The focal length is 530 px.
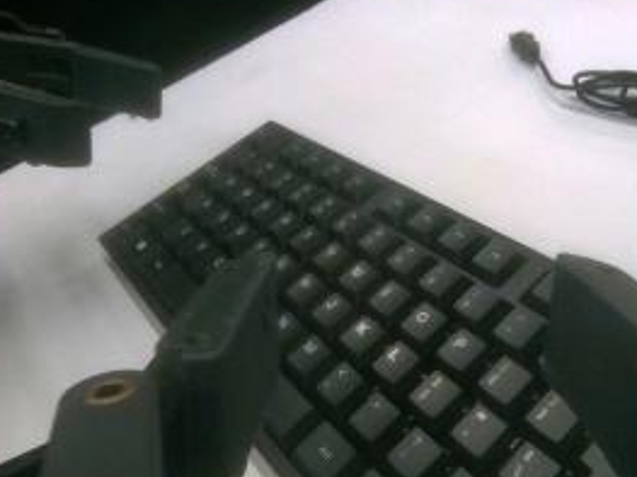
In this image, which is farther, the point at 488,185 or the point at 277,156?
the point at 277,156

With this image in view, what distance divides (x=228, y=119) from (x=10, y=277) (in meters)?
0.18

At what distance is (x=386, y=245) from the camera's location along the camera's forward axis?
227mm

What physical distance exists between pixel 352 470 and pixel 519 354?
0.07 metres

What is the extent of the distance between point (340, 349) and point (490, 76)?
9.31 inches

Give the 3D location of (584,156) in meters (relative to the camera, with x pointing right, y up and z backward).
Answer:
(0.140, 0.043, -0.265)

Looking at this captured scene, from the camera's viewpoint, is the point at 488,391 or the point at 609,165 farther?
the point at 609,165

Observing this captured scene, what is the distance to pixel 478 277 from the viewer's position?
0.672 feet

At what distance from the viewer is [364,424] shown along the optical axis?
6.78 inches

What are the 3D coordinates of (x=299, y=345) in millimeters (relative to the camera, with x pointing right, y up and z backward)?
(-7, -42, -206)

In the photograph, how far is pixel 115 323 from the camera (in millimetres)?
277

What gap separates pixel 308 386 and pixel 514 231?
122 millimetres

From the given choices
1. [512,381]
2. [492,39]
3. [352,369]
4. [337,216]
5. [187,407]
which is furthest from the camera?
[492,39]

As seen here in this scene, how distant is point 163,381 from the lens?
63 millimetres

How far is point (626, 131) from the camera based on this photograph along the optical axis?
0.27 metres

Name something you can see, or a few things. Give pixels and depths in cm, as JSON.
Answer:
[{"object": "white desk", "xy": [398, 98], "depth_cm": 35.9}, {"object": "black keyboard", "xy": [362, 291], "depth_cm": 21.4}]

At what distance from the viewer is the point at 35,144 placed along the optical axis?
0.637 feet

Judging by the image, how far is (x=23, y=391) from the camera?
26.1 centimetres
